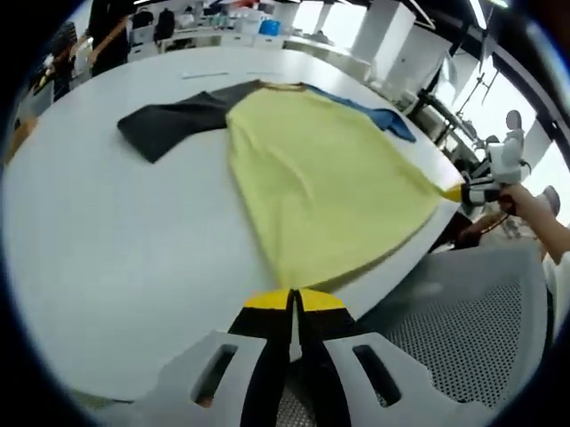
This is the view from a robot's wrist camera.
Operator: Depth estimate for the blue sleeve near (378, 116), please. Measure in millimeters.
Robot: About 419 mm
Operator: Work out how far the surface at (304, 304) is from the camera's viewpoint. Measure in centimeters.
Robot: About 9.0 cm
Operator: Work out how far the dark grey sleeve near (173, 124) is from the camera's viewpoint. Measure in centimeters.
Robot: About 20.7 cm
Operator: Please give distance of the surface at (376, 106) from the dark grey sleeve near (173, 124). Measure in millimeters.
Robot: About 574 mm
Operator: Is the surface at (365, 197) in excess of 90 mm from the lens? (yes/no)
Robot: Yes
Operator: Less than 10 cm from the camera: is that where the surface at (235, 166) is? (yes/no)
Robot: No
